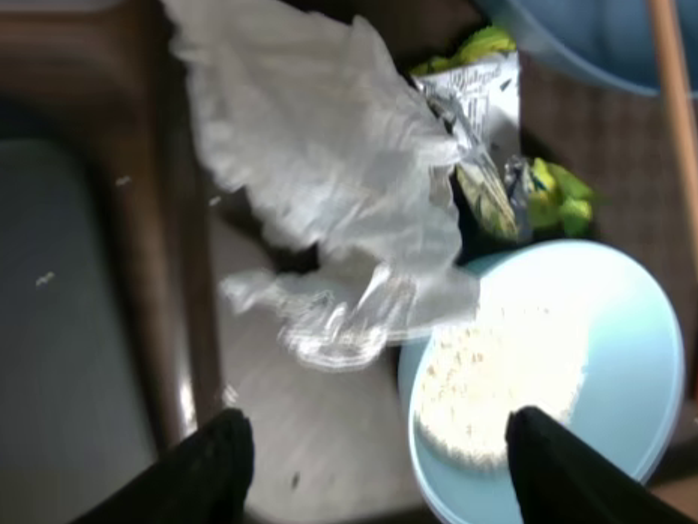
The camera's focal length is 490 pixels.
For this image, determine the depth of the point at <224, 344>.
That's 19.3 cm.

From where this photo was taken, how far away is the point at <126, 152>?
Roughly 17.5 cm from the viewpoint.

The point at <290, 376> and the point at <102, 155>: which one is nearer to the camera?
the point at <102, 155>

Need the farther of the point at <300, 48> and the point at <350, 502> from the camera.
The point at <350, 502> is the more distant one.

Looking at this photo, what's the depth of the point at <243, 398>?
Somewhere near 19.9 cm.

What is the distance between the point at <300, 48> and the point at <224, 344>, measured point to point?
I'd say 11.4 cm.

